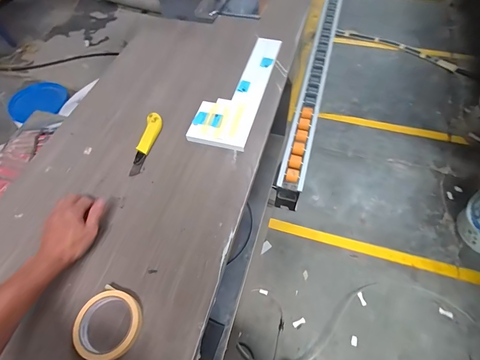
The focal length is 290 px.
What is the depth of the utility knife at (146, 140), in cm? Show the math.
Edge pixels: (157, 113), (134, 175)
True size across the view: about 15.2 cm
Apparent size = sqrt((157 - 134)^2 + (175 - 113)^2) = 66 px
Distance from the camera = focal length * true size / apparent size = 290 * 15.2 / 66 = 66.8 cm
